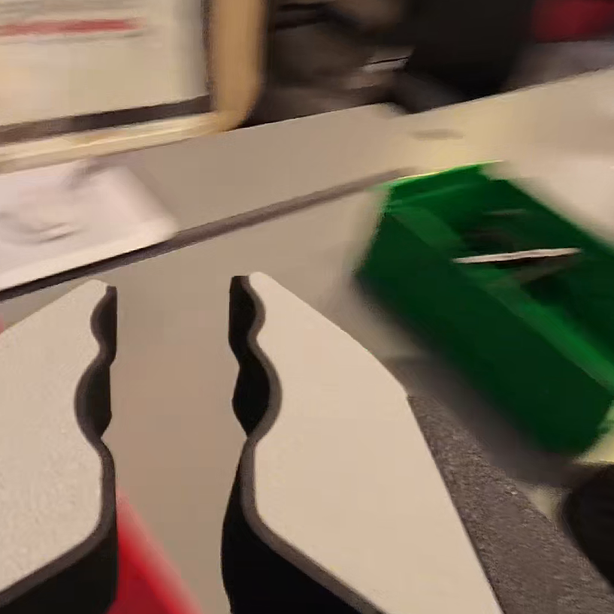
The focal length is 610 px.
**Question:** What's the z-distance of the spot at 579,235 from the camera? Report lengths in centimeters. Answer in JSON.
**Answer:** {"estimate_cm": 72.9}

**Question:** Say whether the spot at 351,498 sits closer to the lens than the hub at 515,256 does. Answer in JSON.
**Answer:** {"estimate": true}

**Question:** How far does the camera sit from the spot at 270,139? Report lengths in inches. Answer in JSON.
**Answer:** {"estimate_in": 33.2}

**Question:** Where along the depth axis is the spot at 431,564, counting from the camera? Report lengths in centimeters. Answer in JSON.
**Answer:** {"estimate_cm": 7.2}

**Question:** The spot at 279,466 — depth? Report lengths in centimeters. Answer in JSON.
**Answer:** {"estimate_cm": 8.1}

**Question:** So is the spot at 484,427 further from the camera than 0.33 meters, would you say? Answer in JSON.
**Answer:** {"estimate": true}

